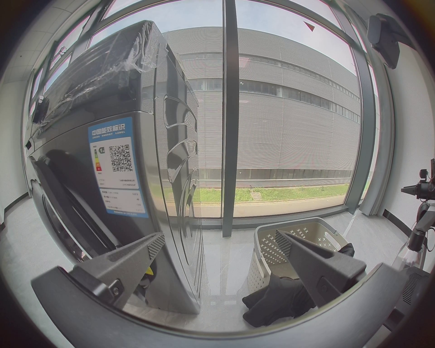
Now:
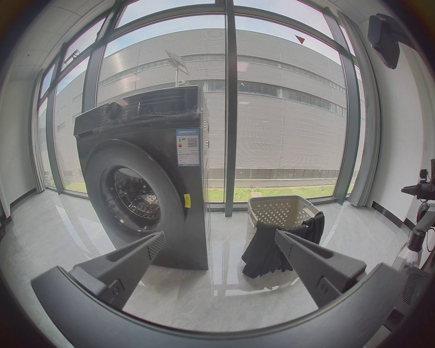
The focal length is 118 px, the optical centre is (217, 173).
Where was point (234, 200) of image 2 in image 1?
[234, 215]
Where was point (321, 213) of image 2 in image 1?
[350, 245]
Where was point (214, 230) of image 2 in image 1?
[209, 257]
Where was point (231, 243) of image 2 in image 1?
[230, 275]
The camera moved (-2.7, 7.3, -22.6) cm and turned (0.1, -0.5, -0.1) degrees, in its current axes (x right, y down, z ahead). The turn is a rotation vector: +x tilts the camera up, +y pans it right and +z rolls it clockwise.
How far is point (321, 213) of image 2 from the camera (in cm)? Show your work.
Same point in image 1: (350, 245)
Lens distortion: too large to triangulate
Depth ~ 45.7 cm
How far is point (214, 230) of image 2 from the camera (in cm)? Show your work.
Same point in image 1: (209, 257)
Lens distortion: too large to triangulate
Depth ~ 85.3 cm
